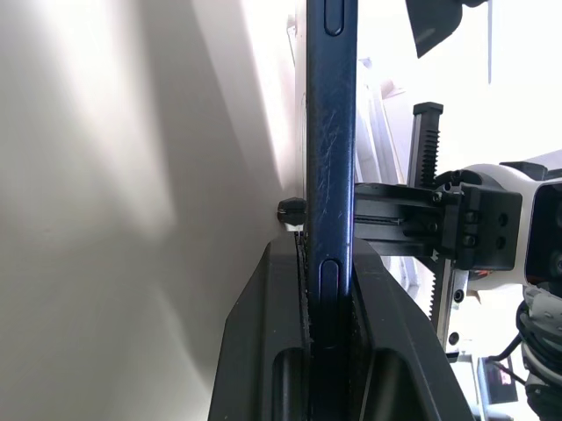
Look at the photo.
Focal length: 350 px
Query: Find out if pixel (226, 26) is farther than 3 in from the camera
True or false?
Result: true
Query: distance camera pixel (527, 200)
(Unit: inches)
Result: 5.7 in
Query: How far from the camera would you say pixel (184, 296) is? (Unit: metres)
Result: 0.095 m
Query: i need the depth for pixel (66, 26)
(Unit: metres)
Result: 0.081 m
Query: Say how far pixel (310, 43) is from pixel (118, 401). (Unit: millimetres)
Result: 87 mm
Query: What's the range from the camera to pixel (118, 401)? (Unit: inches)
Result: 3.0 in
